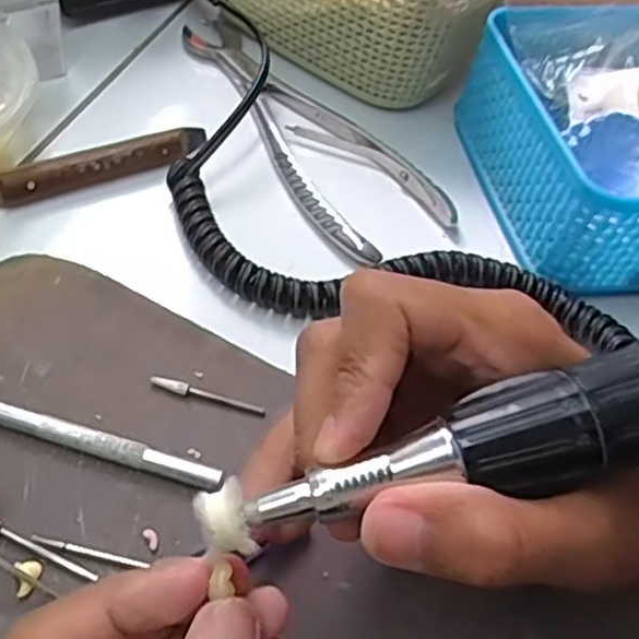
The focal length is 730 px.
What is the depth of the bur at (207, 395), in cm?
27.2
